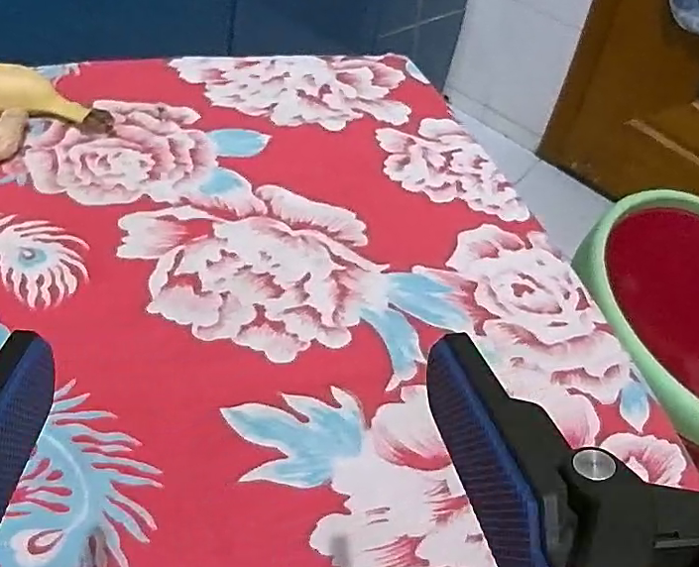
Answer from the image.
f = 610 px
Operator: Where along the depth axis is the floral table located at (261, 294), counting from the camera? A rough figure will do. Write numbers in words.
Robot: thirty centimetres
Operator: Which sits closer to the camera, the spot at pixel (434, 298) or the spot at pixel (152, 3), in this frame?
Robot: the spot at pixel (434, 298)
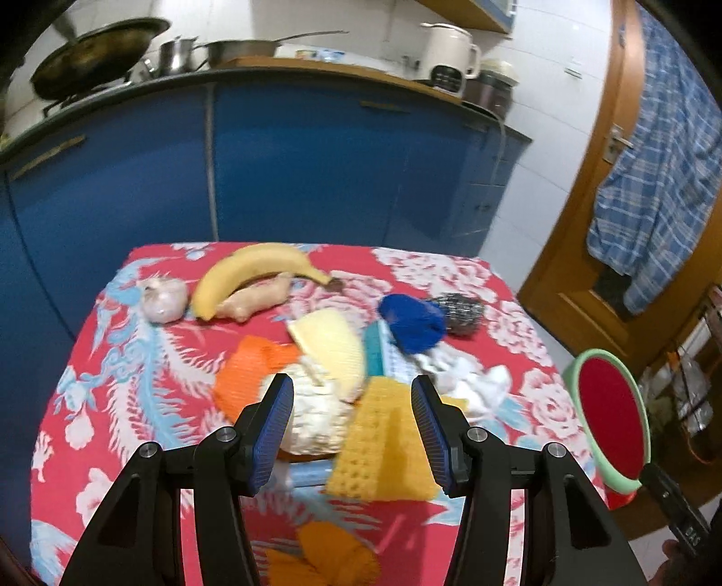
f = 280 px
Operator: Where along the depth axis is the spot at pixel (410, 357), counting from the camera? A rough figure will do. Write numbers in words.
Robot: twenty-two centimetres
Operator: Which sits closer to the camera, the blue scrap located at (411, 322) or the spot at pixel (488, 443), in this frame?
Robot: the spot at pixel (488, 443)
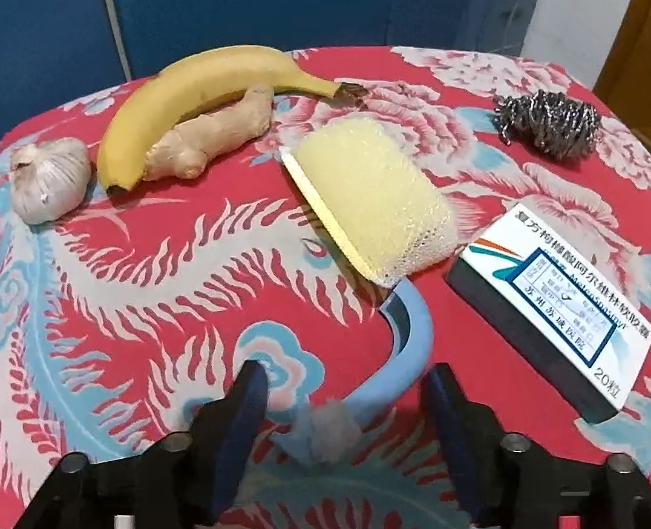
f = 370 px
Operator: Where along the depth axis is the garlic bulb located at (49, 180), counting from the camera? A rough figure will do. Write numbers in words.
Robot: fifteen centimetres
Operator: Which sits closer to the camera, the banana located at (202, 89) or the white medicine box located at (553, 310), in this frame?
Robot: the white medicine box
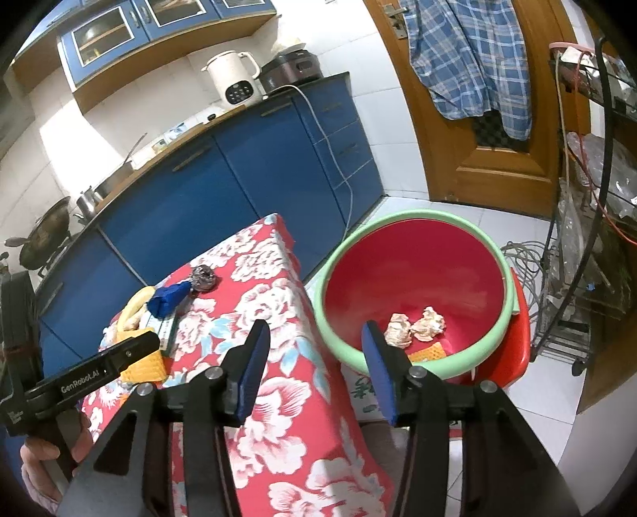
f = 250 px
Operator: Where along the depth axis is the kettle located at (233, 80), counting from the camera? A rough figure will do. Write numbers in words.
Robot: seventy-three centimetres
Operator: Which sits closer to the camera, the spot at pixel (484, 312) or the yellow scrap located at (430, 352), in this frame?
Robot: the spot at pixel (484, 312)
